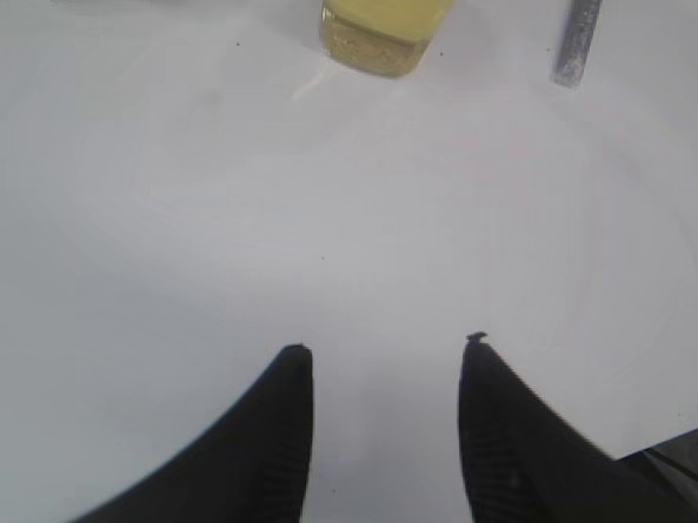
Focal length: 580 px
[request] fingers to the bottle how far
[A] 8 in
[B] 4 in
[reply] [A] 8 in
